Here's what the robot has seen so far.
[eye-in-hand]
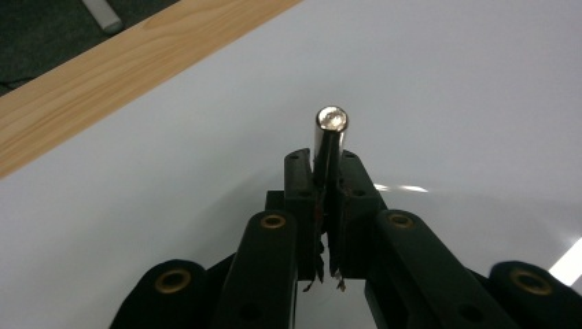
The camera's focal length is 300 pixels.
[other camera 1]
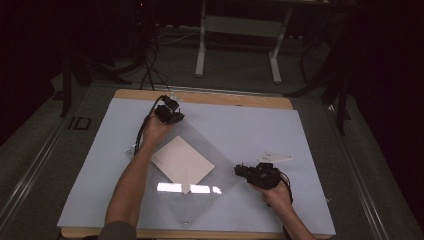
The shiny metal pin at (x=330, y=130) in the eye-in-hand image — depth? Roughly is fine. 0.08 m.
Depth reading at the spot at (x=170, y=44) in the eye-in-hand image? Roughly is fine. 0.22 m.
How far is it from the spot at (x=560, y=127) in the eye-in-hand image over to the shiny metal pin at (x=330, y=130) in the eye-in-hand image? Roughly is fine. 0.16 m.
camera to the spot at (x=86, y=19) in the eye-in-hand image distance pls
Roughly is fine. 1.13 m.
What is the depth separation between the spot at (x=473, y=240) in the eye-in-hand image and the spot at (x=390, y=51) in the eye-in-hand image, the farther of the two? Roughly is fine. 0.05 m.
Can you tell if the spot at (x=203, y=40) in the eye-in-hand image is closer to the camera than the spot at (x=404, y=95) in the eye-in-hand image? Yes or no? No.
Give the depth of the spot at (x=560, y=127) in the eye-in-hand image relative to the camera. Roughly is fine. 0.16 m.
